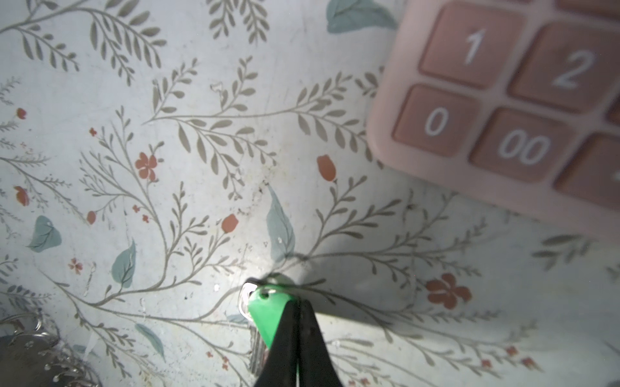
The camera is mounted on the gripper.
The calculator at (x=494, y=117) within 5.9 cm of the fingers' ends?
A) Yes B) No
B
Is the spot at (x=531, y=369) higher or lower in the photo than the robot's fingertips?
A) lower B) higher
A
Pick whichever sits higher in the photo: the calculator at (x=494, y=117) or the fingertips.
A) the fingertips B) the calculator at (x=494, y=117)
B
